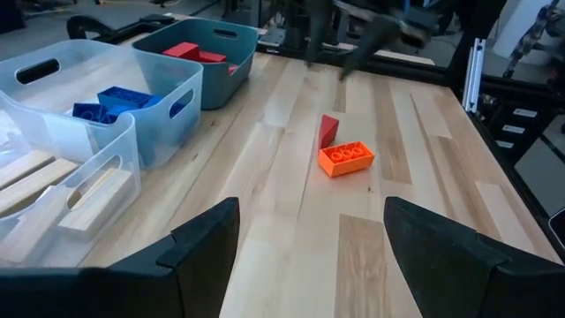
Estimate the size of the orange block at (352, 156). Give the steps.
True size: about 7.4 cm
Opposite edges: (319, 164), (373, 152)
Size in the image = sqrt((373 - 319)^2 + (164 - 152)^2) = 55 px
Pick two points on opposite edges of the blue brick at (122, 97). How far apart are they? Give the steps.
True size: about 7.0 cm
Opposite edges: (98, 98), (151, 96)
Size in the image = sqrt((151 - 98)^2 + (98 - 96)^2) = 53 px
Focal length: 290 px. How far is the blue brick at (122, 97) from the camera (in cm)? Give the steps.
Distance = focal length * true size / size in the image = 290 * 7.0 / 53 = 38.3 cm
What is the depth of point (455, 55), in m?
0.627
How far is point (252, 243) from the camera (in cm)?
26.8
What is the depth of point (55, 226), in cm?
22.6
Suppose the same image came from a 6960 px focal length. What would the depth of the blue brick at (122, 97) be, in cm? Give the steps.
Distance = focal length * true size / size in the image = 6960 * 7.0 / 53 = 919.2 cm
